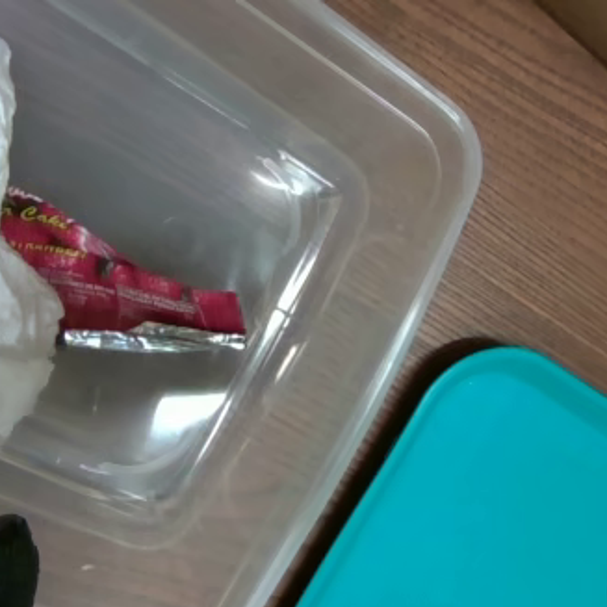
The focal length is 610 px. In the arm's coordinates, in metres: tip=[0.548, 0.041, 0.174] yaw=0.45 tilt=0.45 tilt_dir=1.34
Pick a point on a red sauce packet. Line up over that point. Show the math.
Red sauce packet: pixel (132, 312)
Going straight down, the gripper lands at: (207, 369)
Gap right in the image ≈ -0.030 m
Gap up in the image ≈ 0.027 m
Image right, in the arm's axes = (cos(yaw), sin(yaw)) = (cos(0.45), sin(0.45)) = (0.900, 0.435)
Image up, in the arm's axes = (-sin(yaw), cos(yaw)) = (-0.435, 0.900)
Move = gap right * image right + gap up * image up = -0.030 * (0.900, 0.435) + 0.027 * (-0.435, 0.900) = (-0.039, 0.011) m
Goal = tip + move = (0.548, 0.041) + (-0.039, 0.011) = (0.509, 0.052) m
Length of the move = sqrt((-0.039)^2 + 0.011^2) = 0.041 m
Lined up to begin with (within 0.02 m)? 0.041 >= 0.02, so no
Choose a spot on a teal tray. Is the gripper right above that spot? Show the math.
Teal tray: pixel (459, 583)
Going straight down, the gripper lands at: (207, 369)
Gap right in the image ≈ 0.127 m
Gap up in the image ≈ -0.117 m
Image right, in the arm's axes = (cos(yaw), sin(yaw)) = (cos(0.45), sin(0.45)) = (0.900, 0.435)
Image up, in the arm's axes = (-sin(yaw), cos(yaw)) = (-0.435, 0.900)
Move = gap right * image right + gap up * image up = 0.127 * (0.900, 0.435) + (-0.117) * (-0.435, 0.900) = (0.165, -0.050) m
Goal = tip + move = (0.548, 0.041) + (0.165, -0.050) = (0.713, -0.009) m
Length of the move = sqrt(0.165^2 + (-0.050)^2) = 0.172 m
Lined up (within 0.02 m)? 0.172 >= 0.02, so no
